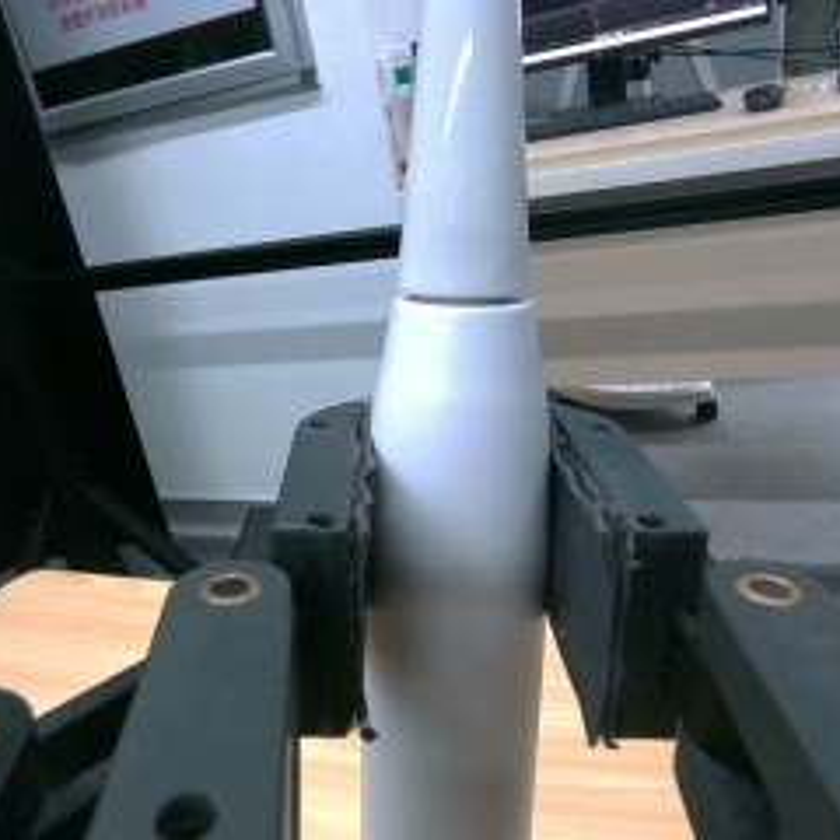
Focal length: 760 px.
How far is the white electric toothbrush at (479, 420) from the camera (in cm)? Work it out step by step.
Physical span ≈ 2.2 cm
Opposite edges: (372, 417), (547, 423)
Span in the image = √((547 − 372)² + (423 − 417)²) = 175 px
Distance from the camera = focal length × physical span / span in the image = 760 × 2.2 / 175 = 9.6 cm
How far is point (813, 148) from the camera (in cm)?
104.6
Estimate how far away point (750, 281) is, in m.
1.202
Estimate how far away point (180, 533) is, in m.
1.779
